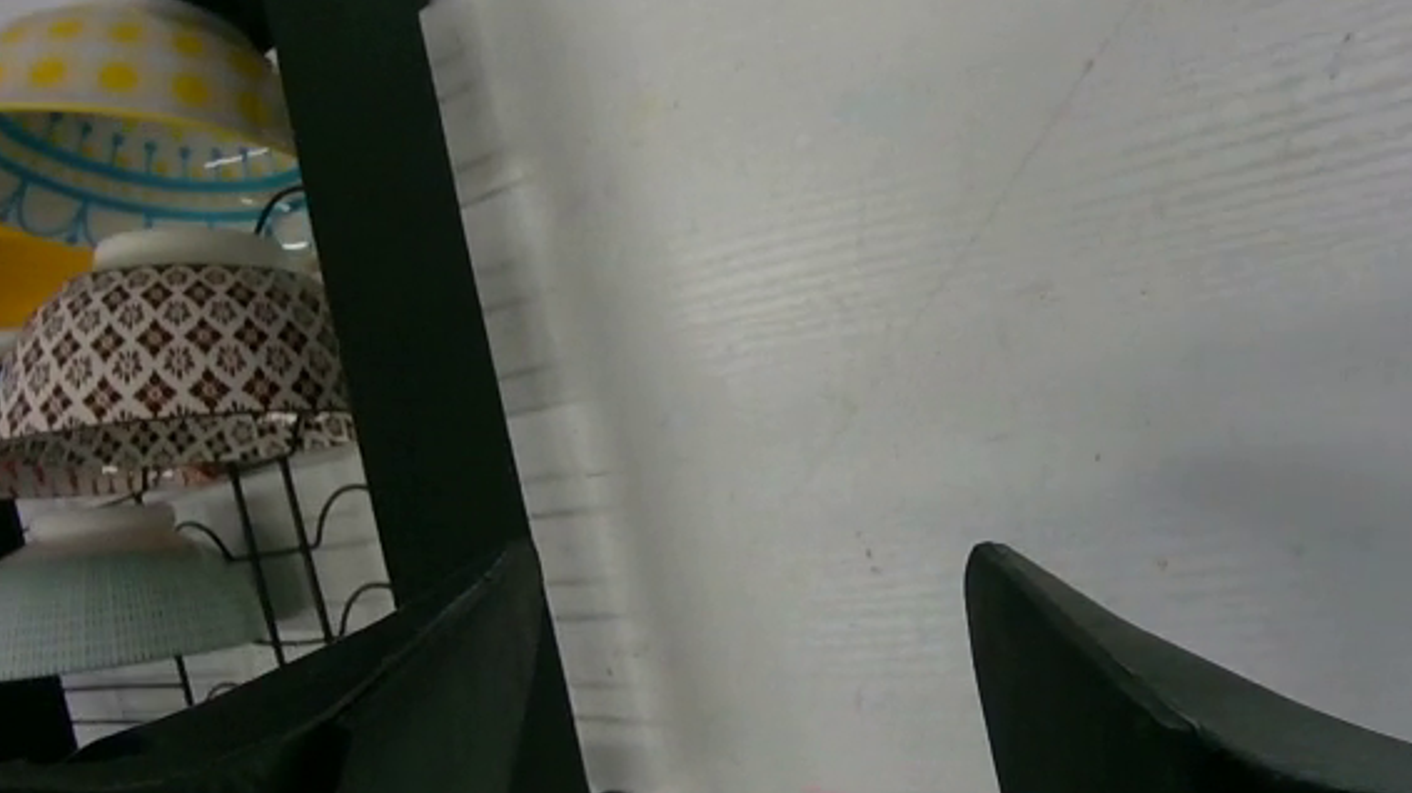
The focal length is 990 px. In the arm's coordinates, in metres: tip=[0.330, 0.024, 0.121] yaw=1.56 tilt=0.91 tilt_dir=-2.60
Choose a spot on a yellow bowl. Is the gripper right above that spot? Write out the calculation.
Yellow bowl: pixel (128, 138)
Where the gripper would land: (1000, 470)
Gap right in the picture: about -0.289 m
Gap up in the picture: about 0.096 m
Picture right, in the arm's axes = (cos(yaw), sin(yaw)) = (cos(1.56), sin(1.56)) = (0.011, 1.000)
Picture up, in the arm's axes = (-sin(yaw), cos(yaw)) = (-1.000, 0.011)
Move = gap right * picture right + gap up * picture up = -0.289 * (0.011, 1.000) + 0.096 * (-1.000, 0.011) = (-0.099, -0.288) m
Goal = tip + move = (0.330, 0.024) + (-0.099, -0.288) = (0.231, -0.264) m
Distance to move = sqrt((-0.099)^2 + (-0.288)^2) = 0.305 m
Lined up (within 0.02 m)? 0.305 >= 0.02, so no
